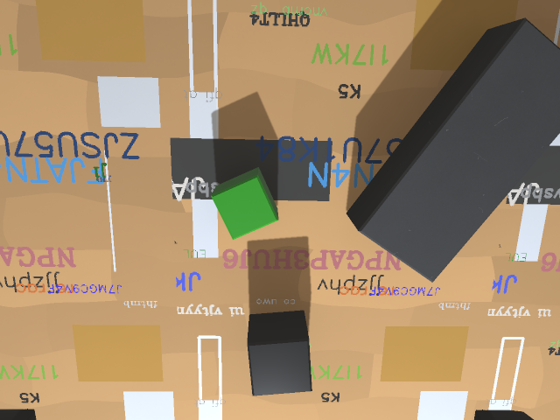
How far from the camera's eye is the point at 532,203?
0.22 m

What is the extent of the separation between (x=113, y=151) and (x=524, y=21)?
0.609ft

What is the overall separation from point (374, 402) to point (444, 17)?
20.6cm

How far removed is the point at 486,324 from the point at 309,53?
6.81 inches

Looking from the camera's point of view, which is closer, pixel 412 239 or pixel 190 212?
pixel 412 239

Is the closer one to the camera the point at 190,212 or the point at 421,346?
the point at 190,212

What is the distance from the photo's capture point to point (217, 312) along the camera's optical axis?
0.23 m

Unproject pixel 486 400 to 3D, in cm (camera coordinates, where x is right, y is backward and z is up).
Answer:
(12.0, -24.8, -11.1)

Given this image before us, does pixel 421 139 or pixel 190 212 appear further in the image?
pixel 190 212

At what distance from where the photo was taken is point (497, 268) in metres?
0.23

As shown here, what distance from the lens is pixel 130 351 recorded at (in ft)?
0.76

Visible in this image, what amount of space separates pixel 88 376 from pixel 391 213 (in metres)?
0.19

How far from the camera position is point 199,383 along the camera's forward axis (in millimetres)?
239

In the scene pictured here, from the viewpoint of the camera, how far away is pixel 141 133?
0.666 ft

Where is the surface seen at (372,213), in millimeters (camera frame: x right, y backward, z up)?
(40, -185, -1)

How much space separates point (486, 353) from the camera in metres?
0.24

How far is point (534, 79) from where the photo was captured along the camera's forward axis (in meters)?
0.17
